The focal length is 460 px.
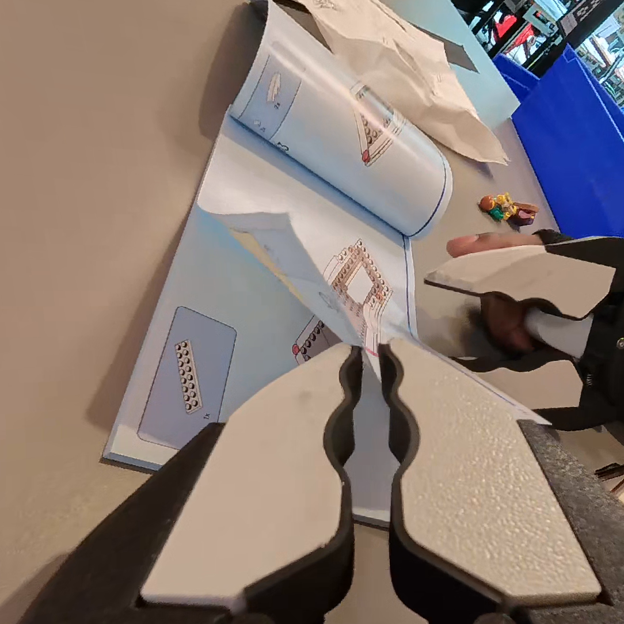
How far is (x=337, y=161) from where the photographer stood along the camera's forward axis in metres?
0.259

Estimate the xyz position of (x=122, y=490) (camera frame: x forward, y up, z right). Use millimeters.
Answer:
(138, -53, -54)

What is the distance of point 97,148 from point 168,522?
173mm

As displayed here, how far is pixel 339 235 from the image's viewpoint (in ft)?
0.862

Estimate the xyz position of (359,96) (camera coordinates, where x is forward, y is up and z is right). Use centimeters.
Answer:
(26.1, 10.9, 2.8)

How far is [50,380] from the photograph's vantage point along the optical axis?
146mm

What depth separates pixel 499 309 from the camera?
0.888 feet

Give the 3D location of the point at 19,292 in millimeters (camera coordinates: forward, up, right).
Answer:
(156, 3, -86)

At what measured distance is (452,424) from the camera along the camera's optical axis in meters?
0.088

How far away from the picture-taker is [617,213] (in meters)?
0.490

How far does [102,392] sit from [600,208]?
55.2 cm

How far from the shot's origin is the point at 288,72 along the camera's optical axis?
0.239m

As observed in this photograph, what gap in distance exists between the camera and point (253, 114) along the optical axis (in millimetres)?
245

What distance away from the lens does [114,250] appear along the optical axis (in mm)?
184
